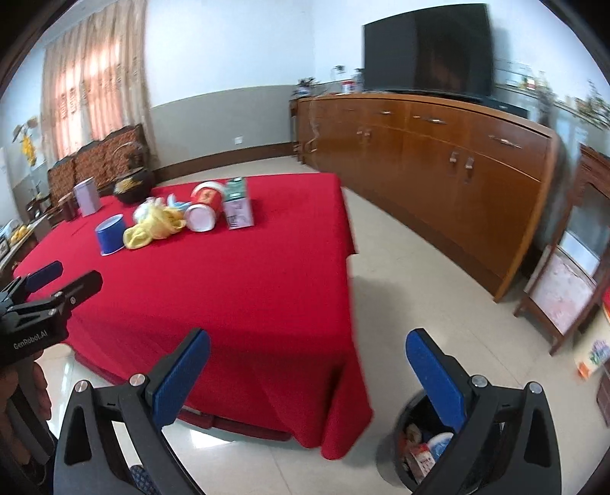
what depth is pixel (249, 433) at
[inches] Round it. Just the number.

16

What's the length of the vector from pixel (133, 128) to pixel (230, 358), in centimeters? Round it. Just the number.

290

